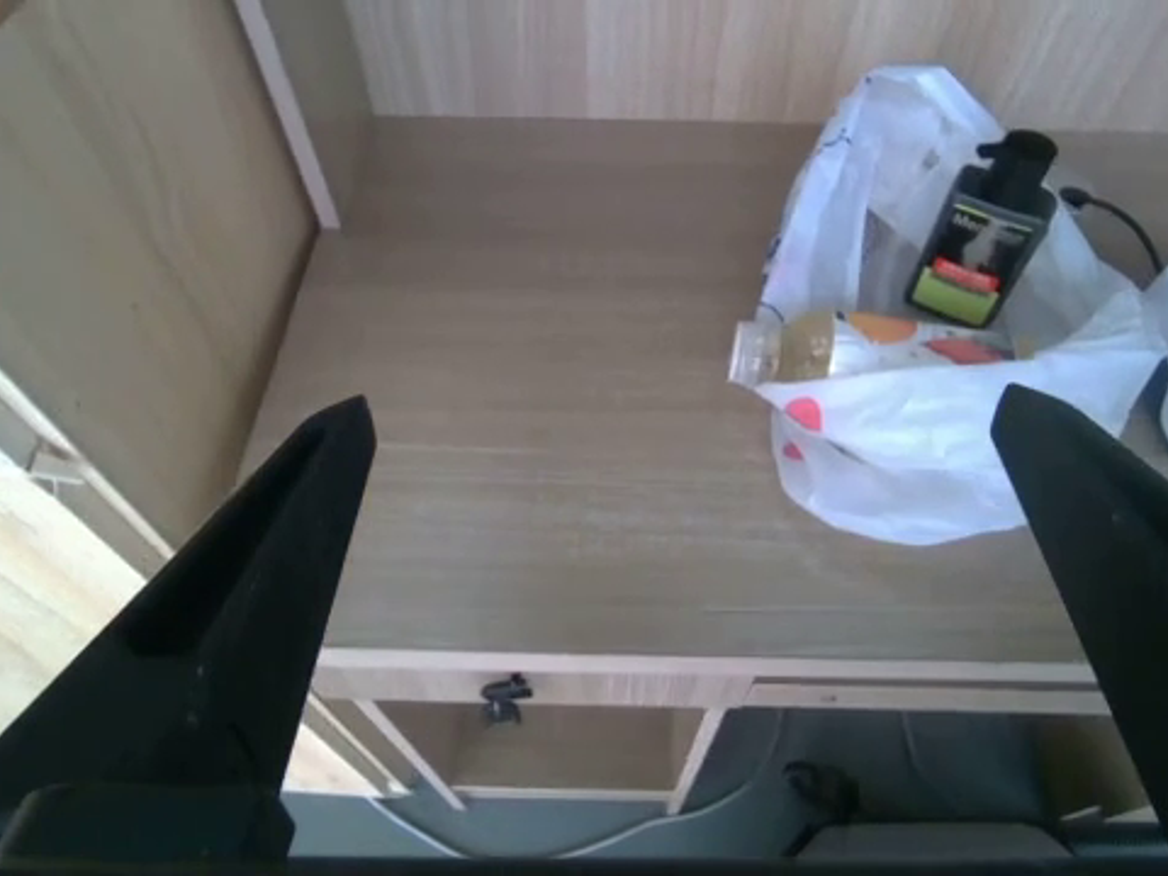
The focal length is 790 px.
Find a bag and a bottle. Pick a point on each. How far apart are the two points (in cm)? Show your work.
Bag: at (884, 451), depth ≈ 40.0 cm
Bottle: at (998, 210), depth ≈ 42.8 cm
Difference in the image plane ≈ 15.3 cm
Depth difference = 42.8 - 40.0 = 2.8 cm
Distance = √(difference in the image plane² + depth difference²) = √(15.3² + 2.8²) = 15.6 cm
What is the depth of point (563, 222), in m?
0.559
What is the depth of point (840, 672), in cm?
39.1
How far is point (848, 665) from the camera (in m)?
0.392
